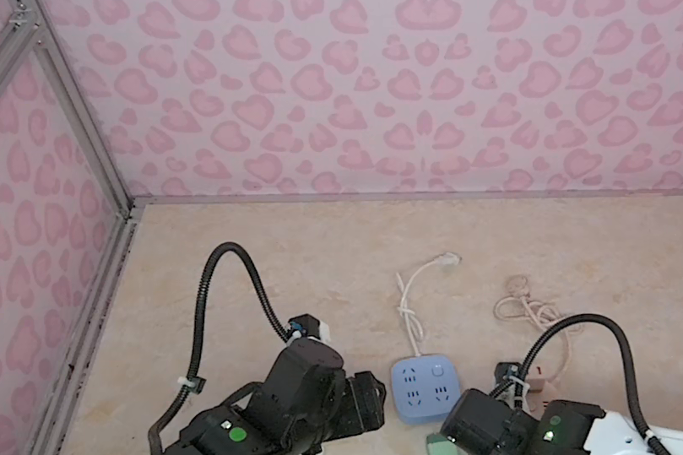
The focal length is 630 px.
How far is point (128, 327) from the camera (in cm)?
106.0
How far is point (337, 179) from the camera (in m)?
1.237
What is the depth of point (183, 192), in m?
1.264
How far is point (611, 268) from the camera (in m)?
1.128
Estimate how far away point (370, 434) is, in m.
0.713
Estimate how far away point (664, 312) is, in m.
1.068
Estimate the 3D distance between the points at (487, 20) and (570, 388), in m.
0.588
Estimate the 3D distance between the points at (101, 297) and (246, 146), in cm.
37.4
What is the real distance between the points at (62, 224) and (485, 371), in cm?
74.9
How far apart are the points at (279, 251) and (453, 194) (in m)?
0.363
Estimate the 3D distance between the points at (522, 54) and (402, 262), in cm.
40.6
